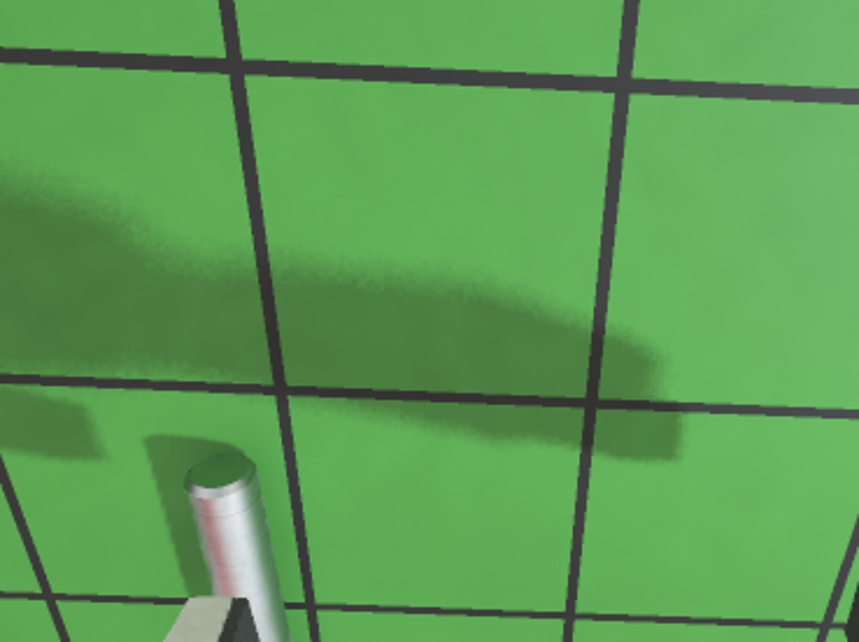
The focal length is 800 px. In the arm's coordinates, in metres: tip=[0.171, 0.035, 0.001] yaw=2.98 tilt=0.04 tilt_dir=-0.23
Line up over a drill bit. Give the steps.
Drill bit: at (252, 575)
Where the gripper would land: (552, 474)
Error right in the picture ≈ -0.046 m
Error up in the picture ≈ -0.012 m
Picture right, in the arm's axes = (cos(yaw), sin(yaw)) = (cos(2.98), sin(2.98)) = (-0.987, 0.161)
Picture up, in the arm's axes = (-sin(yaw), cos(yaw)) = (-0.161, -0.987)
Move = error right · picture right + error up · picture up = -0.046 · (-0.987, 0.161) + (-0.012) · (-0.161, -0.987) = (0.047, 0.004) m
New position = tip + move = (0.171, 0.035) + (0.047, 0.004) = (0.218, 0.039) m
Length of the move = √(0.047² + 0.004²) = 0.047 m
Already lined up (within 0.02 m)? 0.047 ≥ 0.02, so no
